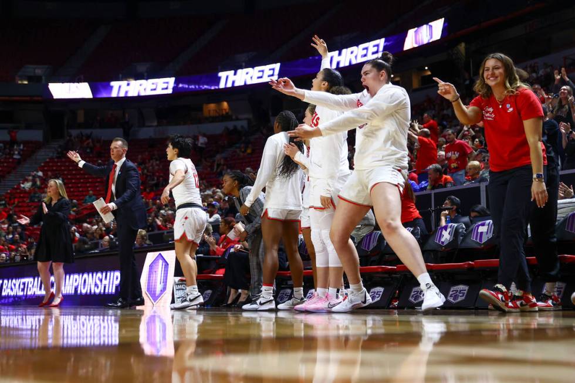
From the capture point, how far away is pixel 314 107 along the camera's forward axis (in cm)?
509

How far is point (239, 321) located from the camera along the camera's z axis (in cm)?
338

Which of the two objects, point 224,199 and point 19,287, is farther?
point 224,199

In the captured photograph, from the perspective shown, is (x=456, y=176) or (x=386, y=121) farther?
(x=456, y=176)

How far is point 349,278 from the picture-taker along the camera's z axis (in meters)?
4.25

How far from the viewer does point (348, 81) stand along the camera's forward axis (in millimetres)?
23078

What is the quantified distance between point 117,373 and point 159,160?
25.2 meters

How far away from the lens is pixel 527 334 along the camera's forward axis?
218cm

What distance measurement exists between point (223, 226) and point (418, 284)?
325 cm

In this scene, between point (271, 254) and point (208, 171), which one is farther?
point (208, 171)

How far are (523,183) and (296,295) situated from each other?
228 centimetres

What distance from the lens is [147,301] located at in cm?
741

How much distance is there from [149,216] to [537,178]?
47.5 feet

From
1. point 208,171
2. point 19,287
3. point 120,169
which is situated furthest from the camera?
point 208,171

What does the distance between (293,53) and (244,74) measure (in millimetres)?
2515

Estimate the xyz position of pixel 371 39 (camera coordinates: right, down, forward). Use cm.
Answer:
(276, -498, 2088)

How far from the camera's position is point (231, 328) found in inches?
110

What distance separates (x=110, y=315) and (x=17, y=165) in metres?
24.6

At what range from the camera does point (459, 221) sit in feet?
18.3

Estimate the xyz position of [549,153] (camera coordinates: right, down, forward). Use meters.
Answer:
(1.64, -0.24, 3.99)

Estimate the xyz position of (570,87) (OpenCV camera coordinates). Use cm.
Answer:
(367, -135, 826)

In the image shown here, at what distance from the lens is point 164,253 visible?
7.38 metres

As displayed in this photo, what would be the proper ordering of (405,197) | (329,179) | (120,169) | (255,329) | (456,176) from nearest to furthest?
(255,329)
(329,179)
(405,197)
(120,169)
(456,176)
